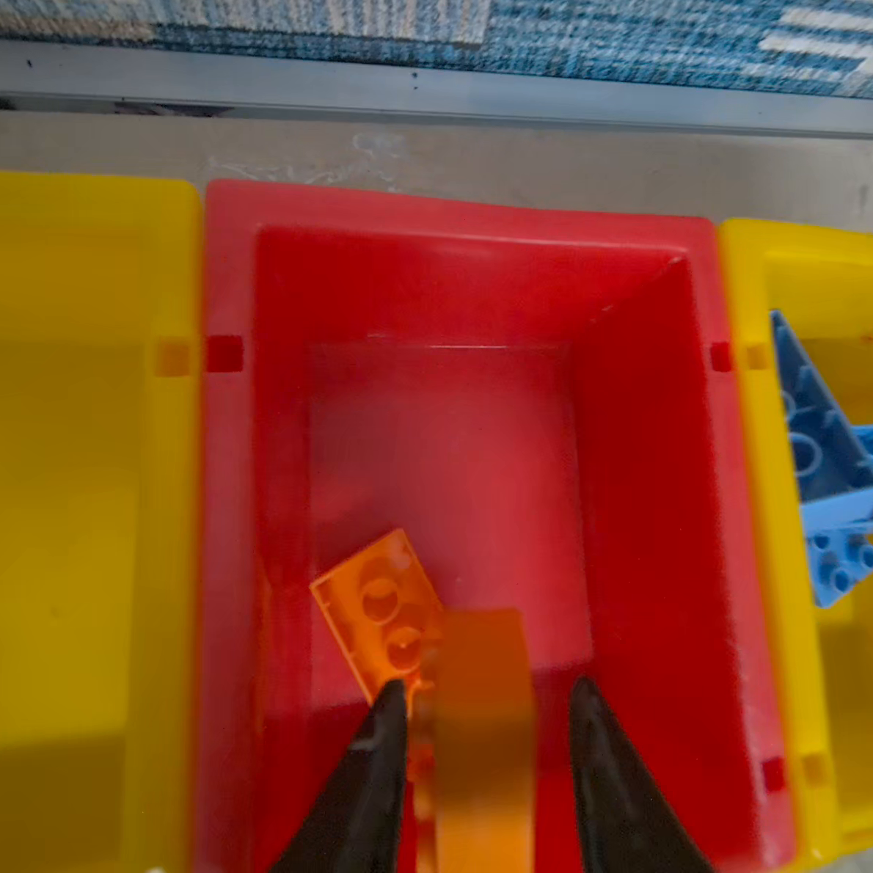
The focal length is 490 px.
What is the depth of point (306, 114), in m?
0.207
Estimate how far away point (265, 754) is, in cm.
9.6
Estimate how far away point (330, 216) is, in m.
0.105
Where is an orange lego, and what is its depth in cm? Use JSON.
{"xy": [375, 596], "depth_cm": 13.8}
